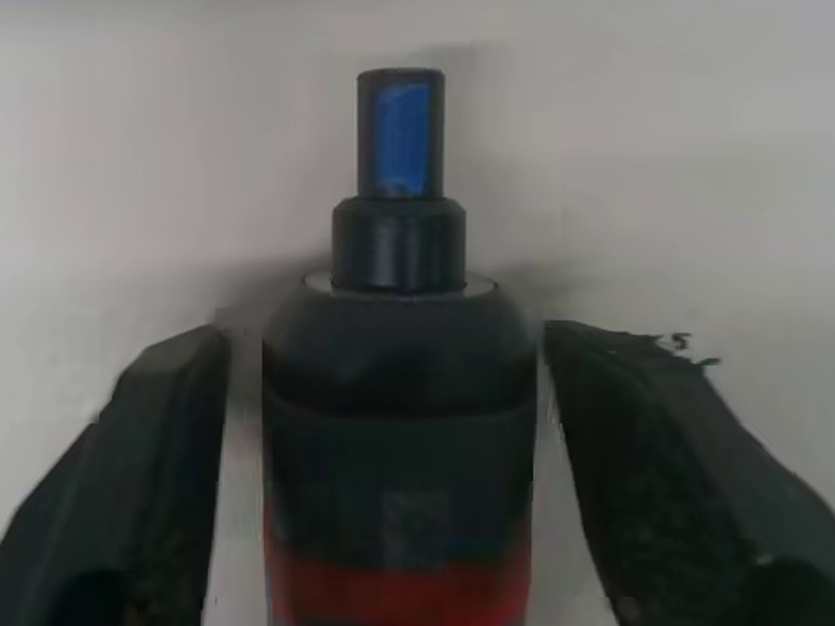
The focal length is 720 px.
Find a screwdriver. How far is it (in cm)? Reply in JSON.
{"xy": [398, 442], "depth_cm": 8.1}
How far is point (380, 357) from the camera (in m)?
0.081
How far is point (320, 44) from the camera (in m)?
0.098
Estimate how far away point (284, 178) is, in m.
0.102
